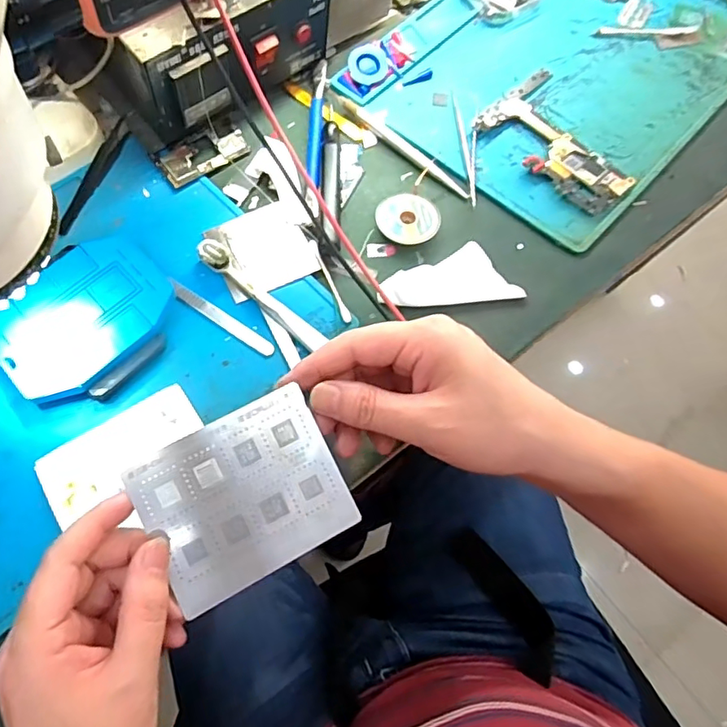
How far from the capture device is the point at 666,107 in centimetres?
47.8

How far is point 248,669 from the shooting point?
47.2cm

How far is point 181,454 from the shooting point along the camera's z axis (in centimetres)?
25.7

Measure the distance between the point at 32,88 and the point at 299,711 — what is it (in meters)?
0.559

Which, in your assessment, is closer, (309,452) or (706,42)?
(309,452)

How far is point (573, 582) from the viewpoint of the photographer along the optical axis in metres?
0.573

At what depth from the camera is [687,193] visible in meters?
0.442

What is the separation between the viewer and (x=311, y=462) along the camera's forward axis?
280mm

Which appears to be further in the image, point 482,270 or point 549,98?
point 549,98

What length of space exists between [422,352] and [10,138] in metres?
0.194

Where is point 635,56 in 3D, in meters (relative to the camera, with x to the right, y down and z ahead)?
(0.227, -0.267, 0.497)

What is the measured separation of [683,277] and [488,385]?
129.2cm

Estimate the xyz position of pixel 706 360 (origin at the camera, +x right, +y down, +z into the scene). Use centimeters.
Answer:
(72.2, -1.4, 132.3)

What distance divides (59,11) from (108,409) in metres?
0.227

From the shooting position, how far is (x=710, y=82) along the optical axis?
1.603ft

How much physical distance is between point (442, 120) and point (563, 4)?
17.9cm

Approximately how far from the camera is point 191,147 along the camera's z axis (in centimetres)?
40.2

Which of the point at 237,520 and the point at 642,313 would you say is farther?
the point at 642,313

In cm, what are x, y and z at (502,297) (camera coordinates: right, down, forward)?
(9.2, -4.7, 39.3)

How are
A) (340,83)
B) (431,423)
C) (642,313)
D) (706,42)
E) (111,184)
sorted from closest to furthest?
(431,423)
(111,184)
(340,83)
(706,42)
(642,313)

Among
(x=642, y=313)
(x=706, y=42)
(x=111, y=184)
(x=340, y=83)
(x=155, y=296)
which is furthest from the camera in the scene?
(x=642, y=313)

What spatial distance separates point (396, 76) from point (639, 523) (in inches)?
14.64

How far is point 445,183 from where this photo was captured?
1.365 ft
